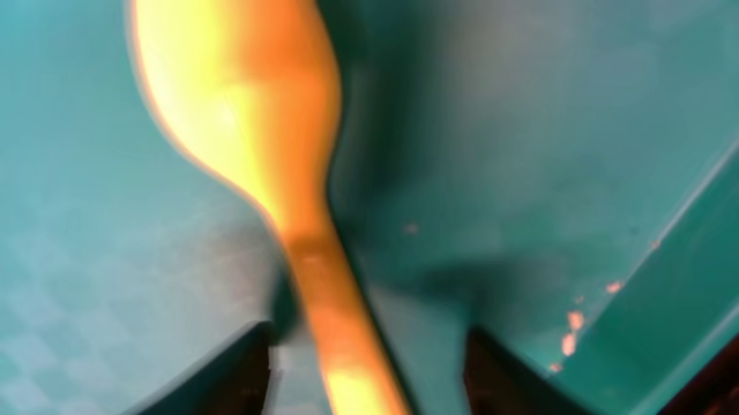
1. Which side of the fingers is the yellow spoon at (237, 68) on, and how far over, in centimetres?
2.3 centimetres left
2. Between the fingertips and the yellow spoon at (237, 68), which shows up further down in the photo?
the fingertips
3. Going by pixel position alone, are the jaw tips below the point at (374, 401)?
no
